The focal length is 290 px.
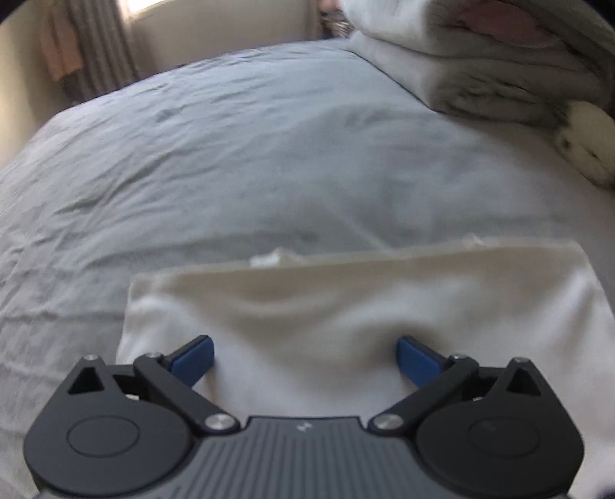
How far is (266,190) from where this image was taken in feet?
0.806

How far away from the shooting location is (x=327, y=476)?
4.4 cm

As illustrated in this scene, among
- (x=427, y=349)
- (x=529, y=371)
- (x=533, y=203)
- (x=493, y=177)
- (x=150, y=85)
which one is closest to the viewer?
(x=529, y=371)

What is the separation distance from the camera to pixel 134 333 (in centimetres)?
15.5

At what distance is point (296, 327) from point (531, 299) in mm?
150

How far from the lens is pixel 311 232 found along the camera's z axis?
0.681 ft

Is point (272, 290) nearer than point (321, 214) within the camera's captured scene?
Yes

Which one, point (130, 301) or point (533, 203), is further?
point (533, 203)

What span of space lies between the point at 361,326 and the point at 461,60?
0.407 metres

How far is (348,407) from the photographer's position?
0.125 metres

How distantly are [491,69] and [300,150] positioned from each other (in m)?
0.326

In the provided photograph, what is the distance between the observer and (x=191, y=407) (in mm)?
65

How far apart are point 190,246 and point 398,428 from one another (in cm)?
19.8

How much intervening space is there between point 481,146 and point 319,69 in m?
0.421

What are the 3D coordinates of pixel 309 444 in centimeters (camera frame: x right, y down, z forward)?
(0.1, 3.7, 5.3)

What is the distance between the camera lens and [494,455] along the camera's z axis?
0.134ft

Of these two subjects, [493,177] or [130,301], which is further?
[493,177]

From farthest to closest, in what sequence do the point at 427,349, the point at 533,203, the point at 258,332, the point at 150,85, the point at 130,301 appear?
the point at 150,85 → the point at 533,203 → the point at 130,301 → the point at 258,332 → the point at 427,349

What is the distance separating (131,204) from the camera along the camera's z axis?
26.5cm

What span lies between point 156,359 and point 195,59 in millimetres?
2263

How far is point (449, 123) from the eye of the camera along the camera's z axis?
307 mm

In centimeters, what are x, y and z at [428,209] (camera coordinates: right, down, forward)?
(10.0, -4.9, 21.3)

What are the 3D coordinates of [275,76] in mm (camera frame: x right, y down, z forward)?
(-60, -410, 508)
